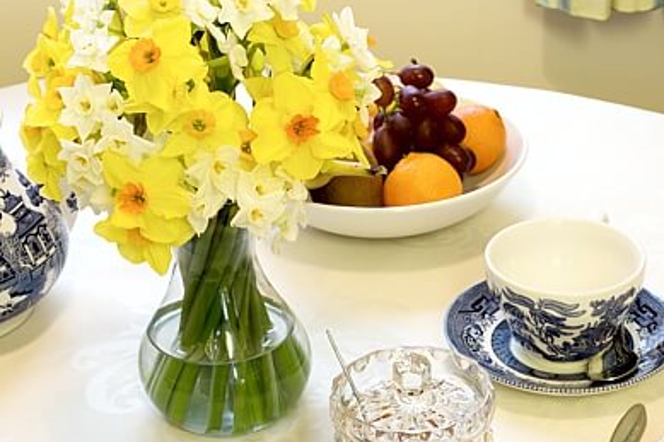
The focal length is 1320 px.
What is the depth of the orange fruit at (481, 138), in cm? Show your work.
Edge pixels: (468, 101), (485, 174)
Physical size: about 7.5 cm
Apparent size = sqrt((485 - 468)^2 + (174 - 101)^2) = 75 px
Depth = focal length * physical size / apparent size = 1320 * 7.5 / 75 = 132.0 cm
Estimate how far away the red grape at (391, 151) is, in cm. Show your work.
Edge pixels: (374, 129), (403, 157)
Physical size: about 3.7 cm
Apparent size = sqrt((403 - 374)^2 + (157 - 129)^2) = 40 px
Depth = focal length * physical size / apparent size = 1320 * 3.7 / 40 = 122.1 cm
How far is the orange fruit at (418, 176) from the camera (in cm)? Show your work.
Edge pixels: (383, 188), (460, 177)
Physical size: about 7.4 cm
Apparent size = sqrt((460 - 383)^2 + (188 - 177)^2) = 78 px
Depth = focal length * physical size / apparent size = 1320 * 7.4 / 78 = 125.2 cm
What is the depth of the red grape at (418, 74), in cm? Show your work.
Edge pixels: (397, 75), (434, 75)
Physical size: about 3.6 cm
Apparent size = 434 - 397 = 37 px
Depth = focal length * physical size / apparent size = 1320 * 3.6 / 37 = 128.4 cm
